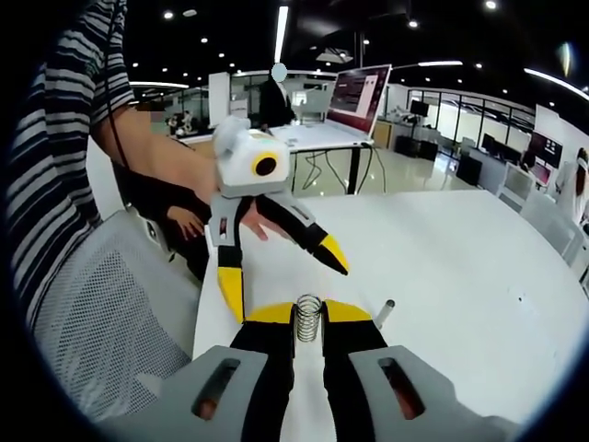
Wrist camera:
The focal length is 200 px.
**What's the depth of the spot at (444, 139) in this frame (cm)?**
Looks like 396.4 cm.

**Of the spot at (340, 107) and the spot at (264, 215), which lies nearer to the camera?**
Going with the spot at (264, 215).

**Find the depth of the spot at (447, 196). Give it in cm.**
That's 57.5 cm.

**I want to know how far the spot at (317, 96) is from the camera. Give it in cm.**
I'd say 452.1 cm.

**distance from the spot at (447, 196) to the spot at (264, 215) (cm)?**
Just about 67.7 cm.

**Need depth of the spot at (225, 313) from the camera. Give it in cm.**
Looks like 23.6 cm.

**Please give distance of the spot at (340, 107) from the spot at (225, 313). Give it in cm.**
Roughly 72.0 cm.

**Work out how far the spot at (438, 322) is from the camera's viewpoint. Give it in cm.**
20.6 cm, roughly.

